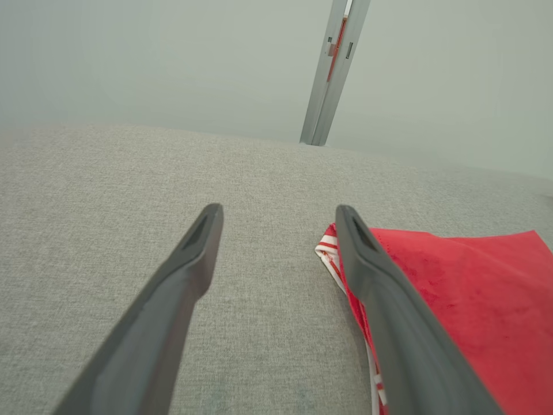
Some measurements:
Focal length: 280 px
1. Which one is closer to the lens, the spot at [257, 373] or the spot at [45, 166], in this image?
The spot at [257, 373] is nearer the lens.
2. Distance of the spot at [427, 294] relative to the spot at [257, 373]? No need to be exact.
Straight line: 0.12 m.
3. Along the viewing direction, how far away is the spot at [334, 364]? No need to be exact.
I'd say 0.19 m.
